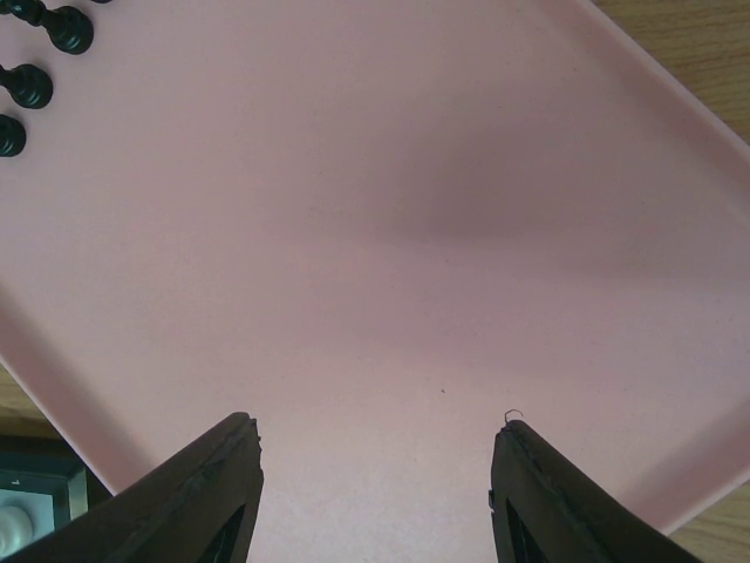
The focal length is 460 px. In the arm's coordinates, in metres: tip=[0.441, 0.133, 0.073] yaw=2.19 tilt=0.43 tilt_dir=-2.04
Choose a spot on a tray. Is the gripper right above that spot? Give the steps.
Tray: pixel (373, 228)
Spot straight below the gripper: (418, 372)
Error right in the image ≈ -0.016 m
Error up in the image ≈ 0.047 m
Image right, in the arm's axes = (cos(yaw), sin(yaw)) = (cos(2.19), sin(2.19)) = (-0.580, 0.814)
Image up, in the arm's axes = (-sin(yaw), cos(yaw)) = (-0.814, -0.580)
Move = error right * image right + error up * image up = -0.016 * (-0.580, 0.814) + 0.047 * (-0.814, -0.580) = (-0.029, -0.040) m
Target = tip + move = (0.441, 0.133) + (-0.029, -0.040) = (0.412, 0.093) m
Length of the move = sqrt((-0.029)^2 + (-0.040)^2) = 0.049 m
Lined up (within 0.02 m)? 0.049 >= 0.02, so no
